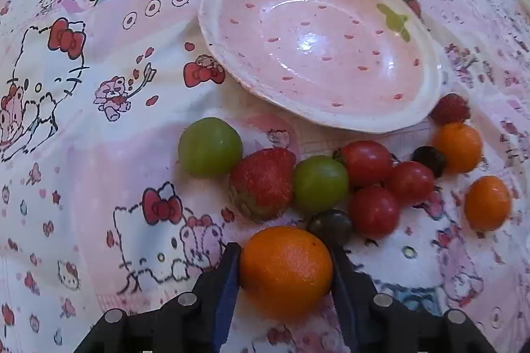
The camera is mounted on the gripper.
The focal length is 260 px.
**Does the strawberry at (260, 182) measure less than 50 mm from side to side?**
Yes

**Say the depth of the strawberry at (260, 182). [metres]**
Roughly 0.118 m.

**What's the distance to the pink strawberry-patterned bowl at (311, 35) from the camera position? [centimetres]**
18.1 cm.

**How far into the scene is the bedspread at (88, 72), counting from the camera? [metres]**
Maybe 0.134 m.

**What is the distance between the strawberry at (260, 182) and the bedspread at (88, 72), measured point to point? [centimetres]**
approx 16.0 cm

